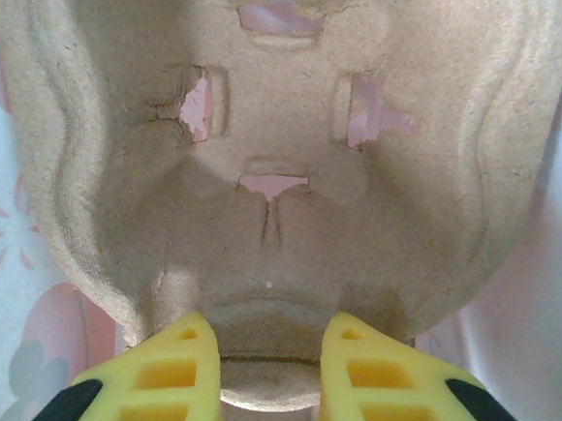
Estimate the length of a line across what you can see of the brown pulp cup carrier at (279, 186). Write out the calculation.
Real size ≈ 9.9 cm
Edge pixels: (27, 186), (534, 186)
Size in the image = 534 - 27 = 507 px
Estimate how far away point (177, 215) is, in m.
0.098
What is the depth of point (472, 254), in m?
0.080
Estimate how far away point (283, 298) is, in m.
0.086
